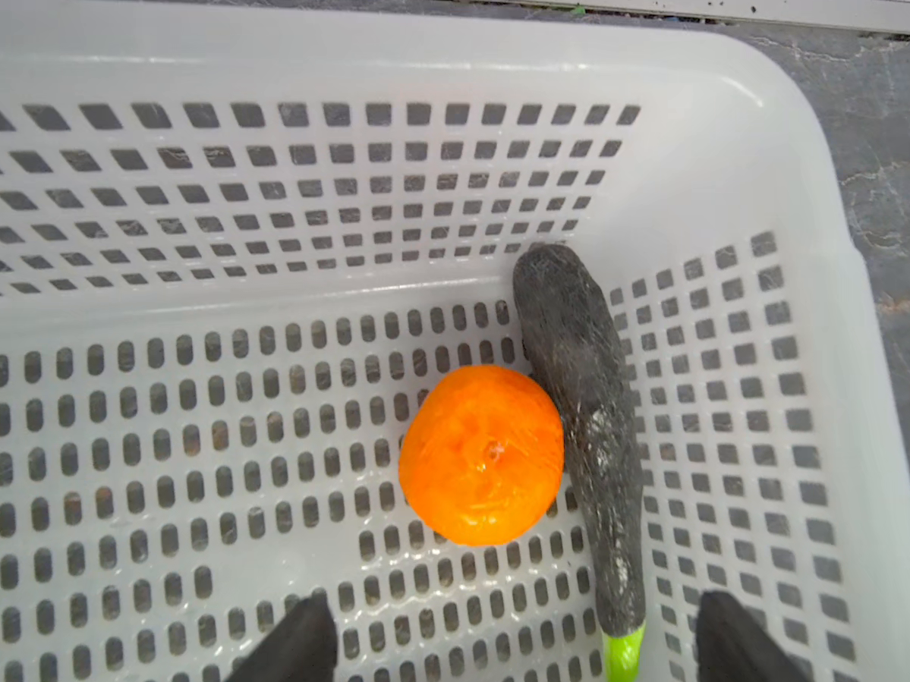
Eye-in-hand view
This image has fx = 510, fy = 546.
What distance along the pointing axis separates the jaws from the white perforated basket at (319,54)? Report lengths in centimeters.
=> Estimated 7.1 centimeters.
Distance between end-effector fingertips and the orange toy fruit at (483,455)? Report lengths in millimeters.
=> About 77 millimeters straight-line.
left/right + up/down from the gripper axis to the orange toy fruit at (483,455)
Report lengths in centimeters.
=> Move the gripper 0.6 centimeters to the left and 2.0 centimeters down.
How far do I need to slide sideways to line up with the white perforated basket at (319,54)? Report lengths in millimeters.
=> Around 41 millimeters to the left.
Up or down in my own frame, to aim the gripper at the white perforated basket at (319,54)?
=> You'd move up.
